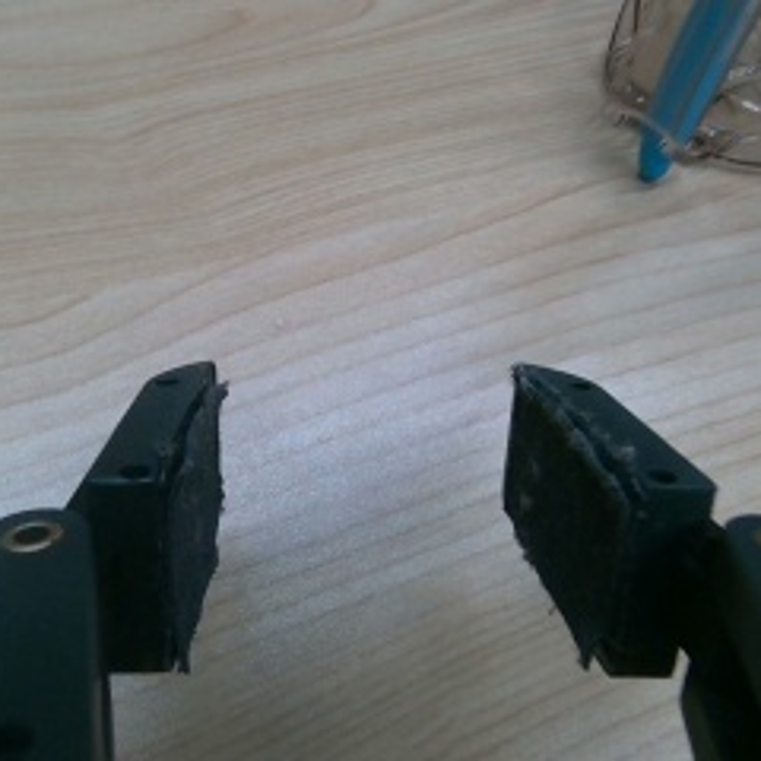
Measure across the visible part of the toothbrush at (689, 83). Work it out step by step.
True size ≈ 1.2 cm
Opposite edges: (664, 70), (712, 96)
Size in pixels = sqrt((712 - 664)^2 + (96 - 70)^2) = 55 px
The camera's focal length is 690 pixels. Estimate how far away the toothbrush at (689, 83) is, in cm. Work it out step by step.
Depth = focal length * true size / size in pixels = 690 * 1.2 / 55 = 15.1 cm
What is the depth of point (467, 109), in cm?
19.0
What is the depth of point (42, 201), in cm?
16.0
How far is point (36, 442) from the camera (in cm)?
12.7
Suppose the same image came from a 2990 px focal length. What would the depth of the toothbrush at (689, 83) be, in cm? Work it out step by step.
Depth = focal length * true size / size in pixels = 2990 * 1.2 / 55 = 65.2 cm
